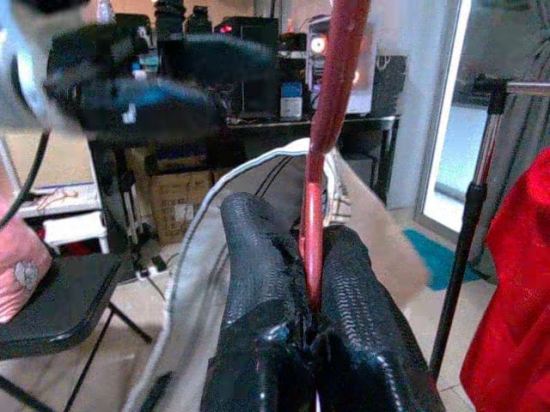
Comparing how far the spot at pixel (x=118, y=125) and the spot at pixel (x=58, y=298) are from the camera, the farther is the spot at pixel (x=58, y=298).
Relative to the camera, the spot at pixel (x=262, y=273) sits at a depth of 0.064 meters.
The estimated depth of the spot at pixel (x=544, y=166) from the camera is 0.523 meters.
